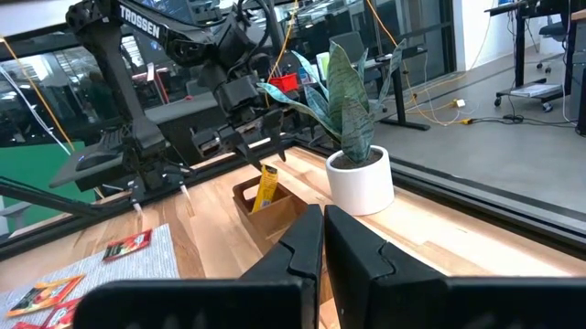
**Question:** Give the depth of the spot at pixel [389, 188] relative to the camera. Use inches.
**Answer:** 17.2 inches

**Question:** Which of the spot at pixel [72, 72] and the spot at pixel [191, 216] is at the front, depth-wise?
**Answer:** the spot at pixel [191, 216]

**Question:** The spot at pixel [109, 80] and the spot at pixel [16, 301]: which of them is farther from the lens?
**Answer:** the spot at pixel [109, 80]

**Question:** Say the depth of the spot at pixel [392, 206]. Use inches.
**Answer:** 17.0 inches

**Question:** Estimate the distance from the camera to the spot at pixel [92, 129]. Use inches.
**Answer:** 136.0 inches

**Question:** What is the direct line distance between the spot at pixel [389, 188] and the spot at pixel [191, 216]? Use inches.
**Answer:** 14.7 inches

